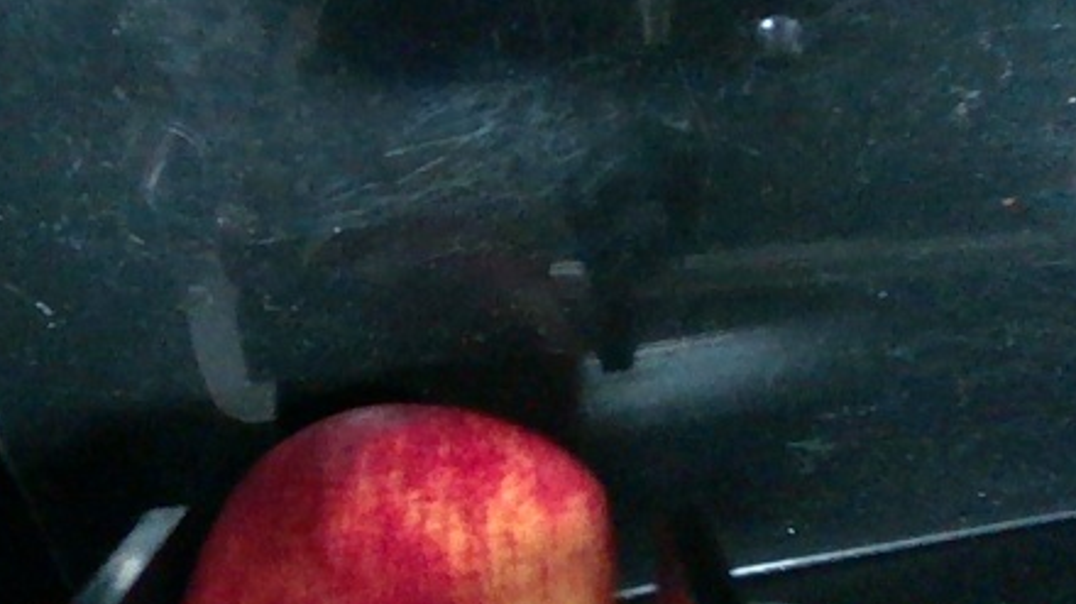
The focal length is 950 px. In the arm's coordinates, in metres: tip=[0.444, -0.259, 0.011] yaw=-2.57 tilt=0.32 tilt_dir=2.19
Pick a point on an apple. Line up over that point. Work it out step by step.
Apple: at (394, 588)
Where the gripper would land: (431, 468)
Gap right in the image ≈ -0.003 m
Gap up in the image ≈ 0.019 m (measured parallel to the ground, though from here the point appears below the landing spot)
Image right, in the arm's axes = (cos(yaw), sin(yaw)) = (cos(-2.57), sin(-2.57)) = (-0.841, -0.541)
Image up, in the arm's axes = (-sin(yaw), cos(yaw)) = (0.541, -0.841)
Move = gap right × image right + gap up × image up = -0.003 × (-0.841, -0.541) + 0.019 × (0.541, -0.841) = (0.013, -0.014) m
New position = tip + move = (0.444, -0.259) + (0.013, -0.014) = (0.457, -0.273) m
Length of the move = √(0.013² + (-0.014)²) = 0.019 m
Lined up to begin with (within 0.02 m)? 0.019 < 0.02, so yes
